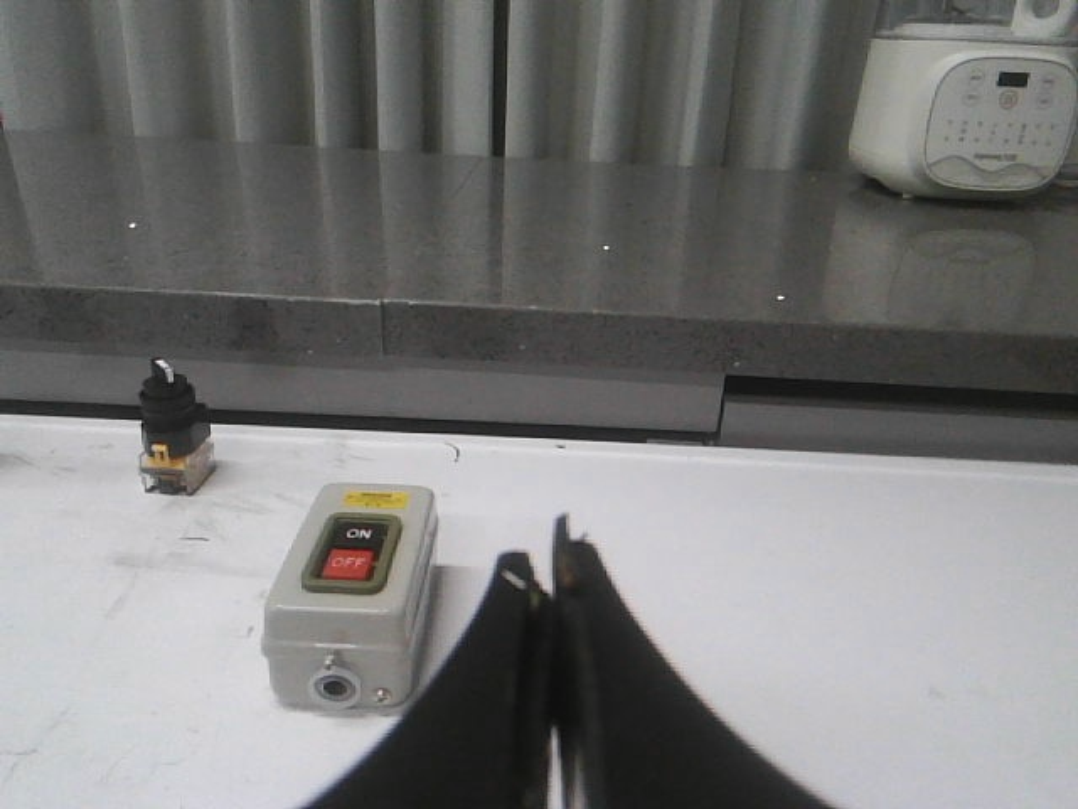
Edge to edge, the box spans 6.6 cm.
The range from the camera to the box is 32.5 cm.
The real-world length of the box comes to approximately 10.5 cm.
